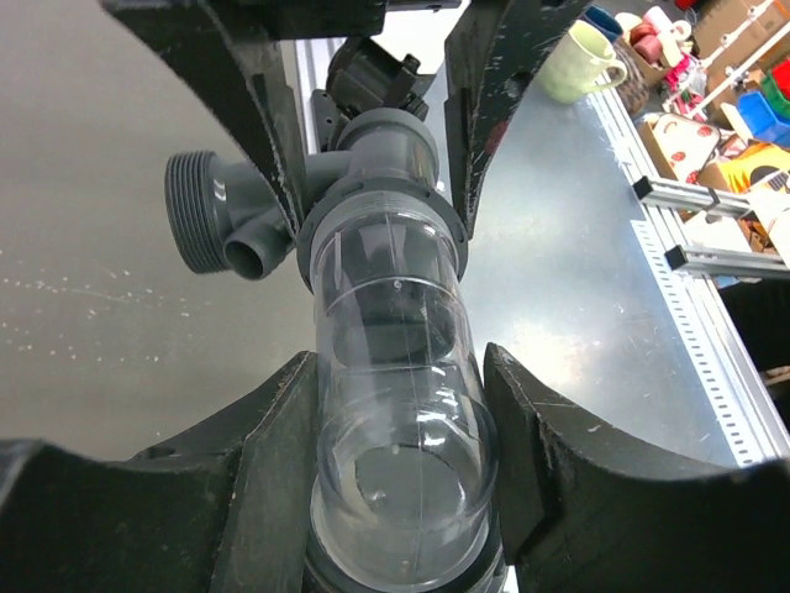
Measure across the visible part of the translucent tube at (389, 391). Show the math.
True size ~ 4.2 cm
Edge pixels: (322, 392), (481, 391)
Apparent size = sqrt((481 - 322)**2 + (392 - 391)**2) = 159 px
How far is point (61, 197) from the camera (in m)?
0.38
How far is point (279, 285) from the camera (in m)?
0.42
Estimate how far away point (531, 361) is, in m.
0.50
